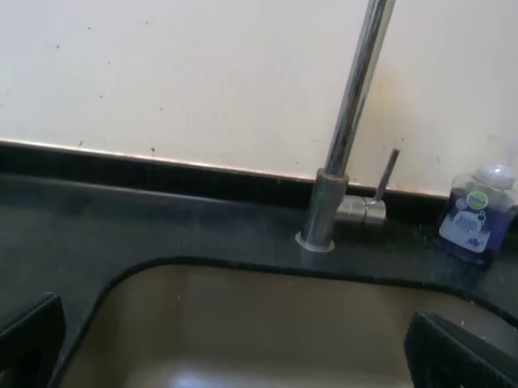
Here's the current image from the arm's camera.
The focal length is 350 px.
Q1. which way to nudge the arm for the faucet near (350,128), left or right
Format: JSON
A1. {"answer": "right"}

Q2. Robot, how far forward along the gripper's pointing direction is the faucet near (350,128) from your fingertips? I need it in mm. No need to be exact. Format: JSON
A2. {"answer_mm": 295}

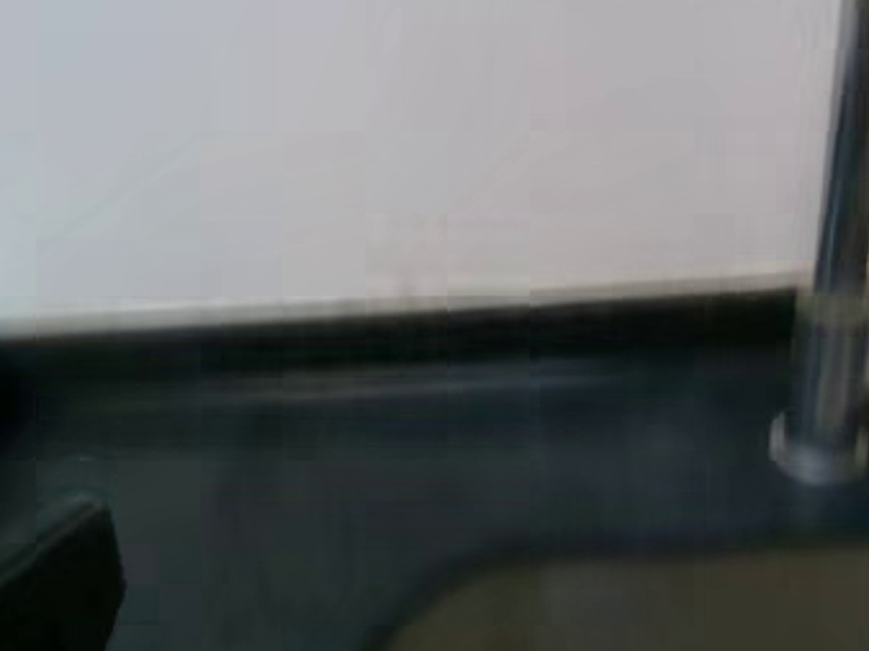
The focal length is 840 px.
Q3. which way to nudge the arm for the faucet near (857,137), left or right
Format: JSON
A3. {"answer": "right"}

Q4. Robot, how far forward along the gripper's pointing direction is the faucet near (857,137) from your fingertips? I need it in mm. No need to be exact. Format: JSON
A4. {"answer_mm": 270}

